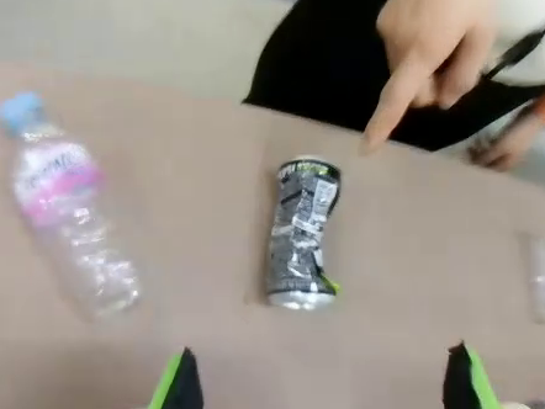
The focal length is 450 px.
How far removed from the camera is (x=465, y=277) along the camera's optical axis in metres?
0.43

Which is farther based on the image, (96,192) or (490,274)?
(490,274)

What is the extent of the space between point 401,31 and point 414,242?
8.22 inches

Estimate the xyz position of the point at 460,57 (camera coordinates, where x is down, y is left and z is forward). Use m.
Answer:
(-0.112, -0.138, 0.301)

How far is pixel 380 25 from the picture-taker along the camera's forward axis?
0.31 meters

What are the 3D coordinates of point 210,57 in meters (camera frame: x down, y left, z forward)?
(-0.495, 0.210, 1.437)

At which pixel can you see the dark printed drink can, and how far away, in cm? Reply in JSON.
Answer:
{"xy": [303, 234], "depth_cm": 32.8}

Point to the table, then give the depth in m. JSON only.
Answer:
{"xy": [414, 274], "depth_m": 0.404}

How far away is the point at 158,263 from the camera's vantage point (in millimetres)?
320

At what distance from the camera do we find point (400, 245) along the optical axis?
1.343ft

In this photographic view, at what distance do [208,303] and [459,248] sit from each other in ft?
0.89

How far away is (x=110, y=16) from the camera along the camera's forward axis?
134.0 centimetres

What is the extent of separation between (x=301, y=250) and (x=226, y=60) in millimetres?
1260

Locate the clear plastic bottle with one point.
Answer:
(69, 222)

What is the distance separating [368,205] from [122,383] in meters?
0.26

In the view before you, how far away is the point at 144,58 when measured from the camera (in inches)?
52.76

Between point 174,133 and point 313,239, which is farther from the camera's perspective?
point 174,133

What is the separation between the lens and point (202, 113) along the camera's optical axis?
1.230ft

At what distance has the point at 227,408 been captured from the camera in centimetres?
30.1

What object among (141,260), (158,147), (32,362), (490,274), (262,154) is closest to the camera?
(32,362)
